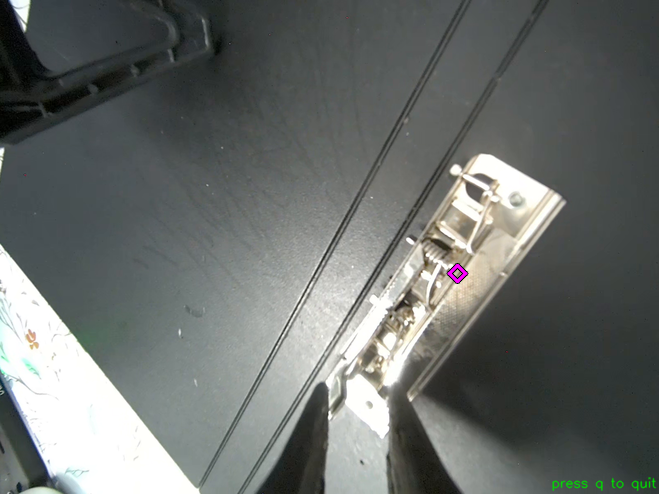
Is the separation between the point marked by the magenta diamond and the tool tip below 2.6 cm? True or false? false
